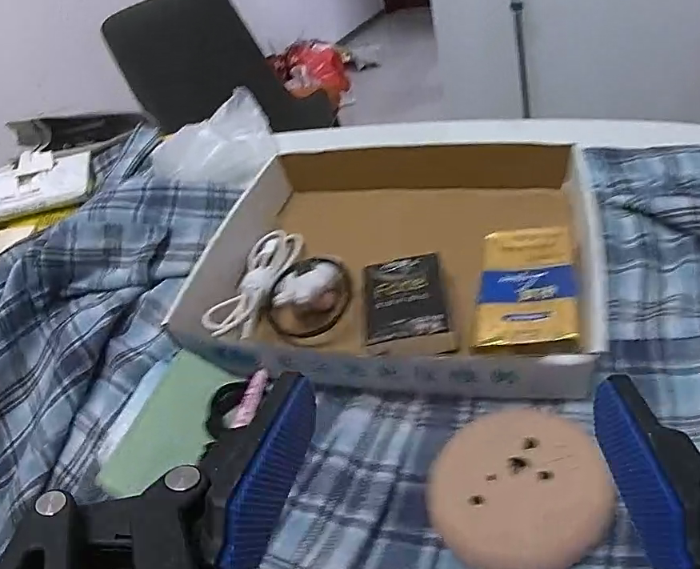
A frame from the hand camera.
**Tell me the distance from the viewpoint to the green cloth at (172, 430).
Options: 23 cm | 41 cm**
23 cm

**Any idea how far the point at (246, 219) is from the green cloth at (172, 430)?
Options: 17 cm | 34 cm**
17 cm

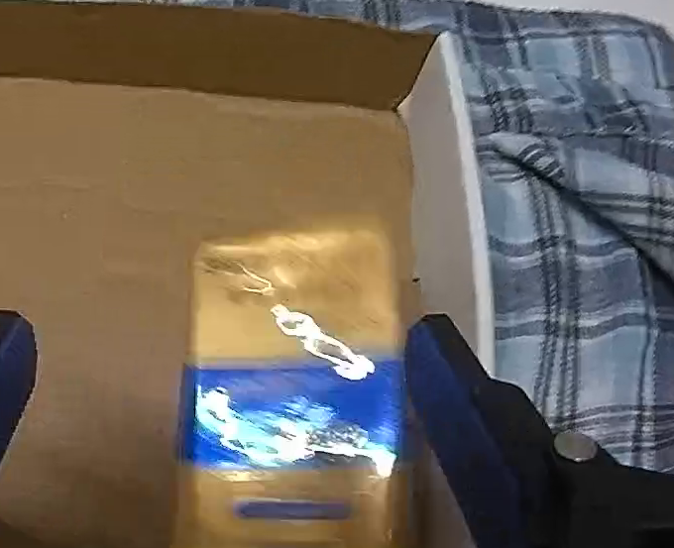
**Tell me the distance from the viewpoint to the cardboard box at (116, 172).
Options: 12 cm | 19 cm**
19 cm

**Any idea how far the gold-and-blue pack at (296, 392) is from the cardboard box at (116, 172)?
Options: 10 cm | 4 cm | 21 cm**
10 cm

